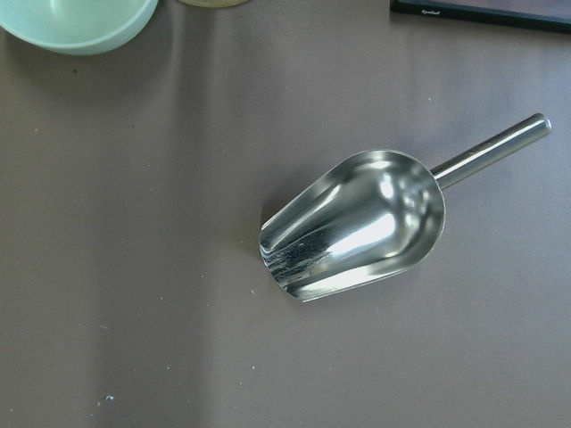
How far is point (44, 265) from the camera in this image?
1.105 ft

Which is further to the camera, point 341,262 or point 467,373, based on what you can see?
point 467,373

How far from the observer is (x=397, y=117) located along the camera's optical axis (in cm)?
35.8

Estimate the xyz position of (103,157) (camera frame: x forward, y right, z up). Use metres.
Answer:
(0.342, -0.152, 0.046)

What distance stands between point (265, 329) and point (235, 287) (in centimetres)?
4.4

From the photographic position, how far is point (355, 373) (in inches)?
13.79

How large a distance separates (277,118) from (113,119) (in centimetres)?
13.7

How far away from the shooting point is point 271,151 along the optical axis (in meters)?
0.351

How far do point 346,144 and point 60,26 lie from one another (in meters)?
0.251

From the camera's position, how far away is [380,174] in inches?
12.82

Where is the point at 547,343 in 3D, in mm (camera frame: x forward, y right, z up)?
(361, 229, -115)

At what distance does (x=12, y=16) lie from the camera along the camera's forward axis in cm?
29.9

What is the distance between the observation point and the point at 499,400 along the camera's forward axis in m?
0.357

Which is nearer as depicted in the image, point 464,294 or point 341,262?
point 341,262

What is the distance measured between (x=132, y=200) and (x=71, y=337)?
12.2 cm

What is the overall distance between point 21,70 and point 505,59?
0.414m

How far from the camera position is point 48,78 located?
34.1 cm

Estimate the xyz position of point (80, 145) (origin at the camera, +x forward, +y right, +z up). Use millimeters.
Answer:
(341, -170, 55)

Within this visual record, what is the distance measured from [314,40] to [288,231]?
6.57 inches

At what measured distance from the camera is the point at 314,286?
33.1 centimetres
